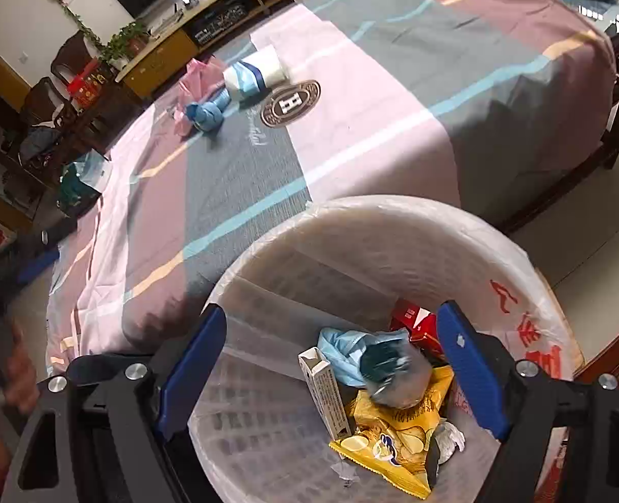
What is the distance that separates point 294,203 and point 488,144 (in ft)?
0.62

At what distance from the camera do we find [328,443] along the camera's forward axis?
0.31m

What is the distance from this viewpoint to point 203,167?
1.248ft

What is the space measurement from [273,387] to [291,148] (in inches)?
9.62

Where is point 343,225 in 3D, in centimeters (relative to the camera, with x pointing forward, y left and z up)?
(24.8, -2.7, 2.1)

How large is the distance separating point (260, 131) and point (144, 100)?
2419mm

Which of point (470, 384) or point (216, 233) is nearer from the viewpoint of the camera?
point (470, 384)

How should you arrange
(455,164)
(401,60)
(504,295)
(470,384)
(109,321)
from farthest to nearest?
(109,321) → (401,60) → (455,164) → (504,295) → (470,384)

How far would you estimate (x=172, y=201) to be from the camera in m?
0.38

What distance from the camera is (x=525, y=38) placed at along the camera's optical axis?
219 millimetres

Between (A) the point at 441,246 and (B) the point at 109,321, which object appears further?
(B) the point at 109,321

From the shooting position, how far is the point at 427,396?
0.25 meters

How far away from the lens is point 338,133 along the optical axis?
29.0 centimetres

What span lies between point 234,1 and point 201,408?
2483mm

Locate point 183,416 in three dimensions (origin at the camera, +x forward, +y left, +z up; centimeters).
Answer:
(8.1, 3.9, -5.1)

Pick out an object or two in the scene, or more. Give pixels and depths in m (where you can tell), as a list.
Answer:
- red pack [412,321]: 0.285 m
- medicine box [326,395]: 0.278 m
- white trash bin [506,249]: 0.168 m
- yellow snack packet [396,443]: 0.234 m
- dark bag [389,364]

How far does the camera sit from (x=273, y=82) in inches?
14.59

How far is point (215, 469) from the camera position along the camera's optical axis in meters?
0.20
